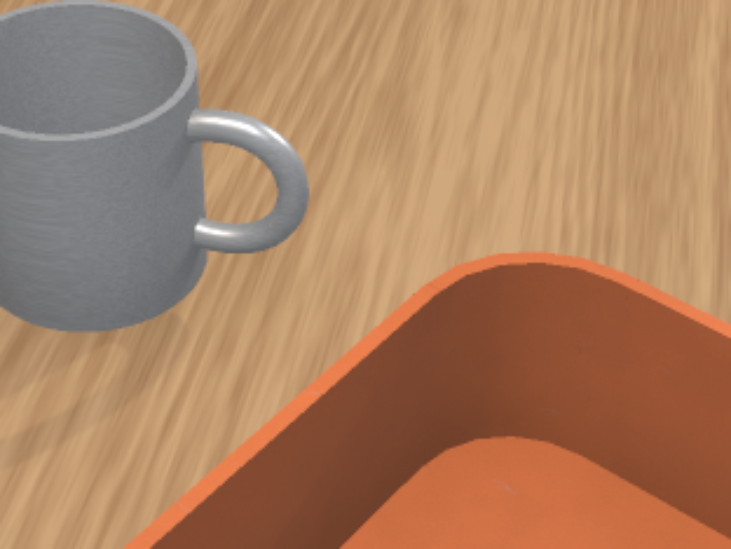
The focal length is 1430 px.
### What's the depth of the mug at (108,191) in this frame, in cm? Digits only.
42.7

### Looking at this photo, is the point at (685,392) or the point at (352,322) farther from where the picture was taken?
point at (352,322)

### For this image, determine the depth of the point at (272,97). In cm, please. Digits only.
56.3

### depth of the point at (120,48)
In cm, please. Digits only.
47.5

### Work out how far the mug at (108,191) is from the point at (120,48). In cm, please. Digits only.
6.9

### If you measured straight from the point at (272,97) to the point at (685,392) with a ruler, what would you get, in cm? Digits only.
23.9

